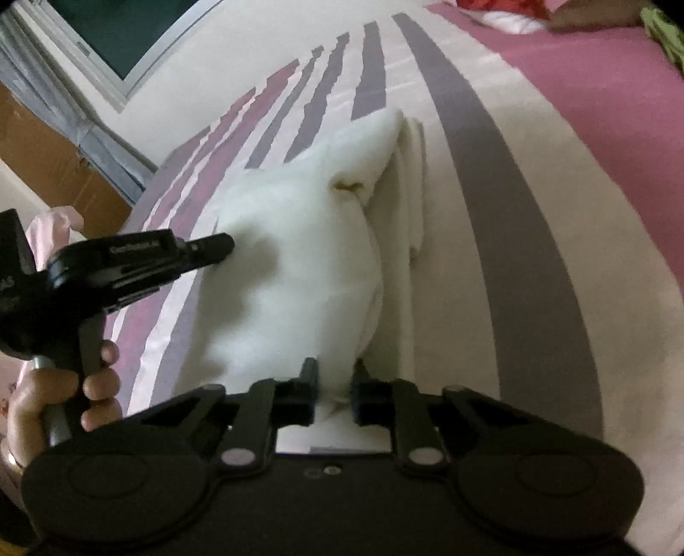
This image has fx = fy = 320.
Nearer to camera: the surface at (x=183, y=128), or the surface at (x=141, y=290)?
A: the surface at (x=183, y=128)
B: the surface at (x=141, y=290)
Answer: B
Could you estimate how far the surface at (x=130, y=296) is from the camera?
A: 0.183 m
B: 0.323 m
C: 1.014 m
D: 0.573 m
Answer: A
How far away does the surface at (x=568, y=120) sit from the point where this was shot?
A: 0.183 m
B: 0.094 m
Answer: A
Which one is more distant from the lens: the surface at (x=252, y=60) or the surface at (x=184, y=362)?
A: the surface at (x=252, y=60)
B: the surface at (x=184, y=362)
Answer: A
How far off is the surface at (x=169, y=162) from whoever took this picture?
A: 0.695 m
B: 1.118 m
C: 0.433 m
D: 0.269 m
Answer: B
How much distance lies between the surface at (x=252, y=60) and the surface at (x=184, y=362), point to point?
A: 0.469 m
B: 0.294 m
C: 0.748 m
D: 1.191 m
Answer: D
